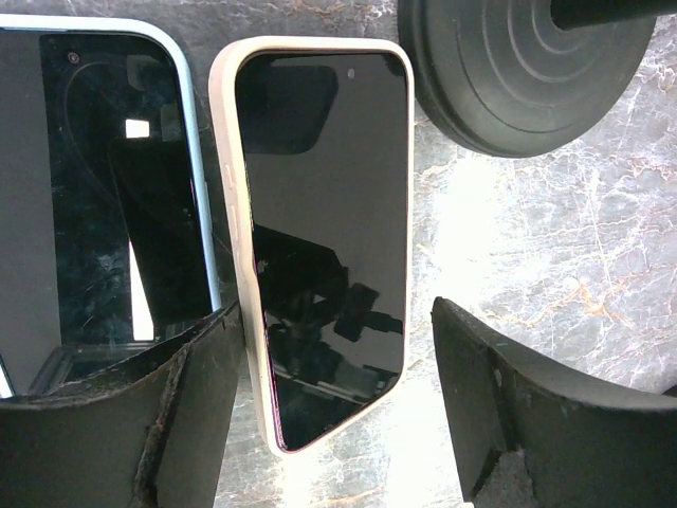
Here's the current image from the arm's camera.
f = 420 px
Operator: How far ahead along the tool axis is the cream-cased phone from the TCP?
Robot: ~18 millimetres
